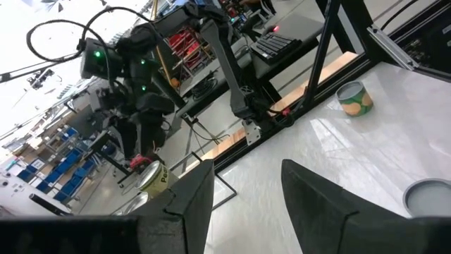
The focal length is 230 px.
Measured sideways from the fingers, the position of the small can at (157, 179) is 13.7 cm to the left.
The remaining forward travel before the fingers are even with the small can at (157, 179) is 25.9 cm.
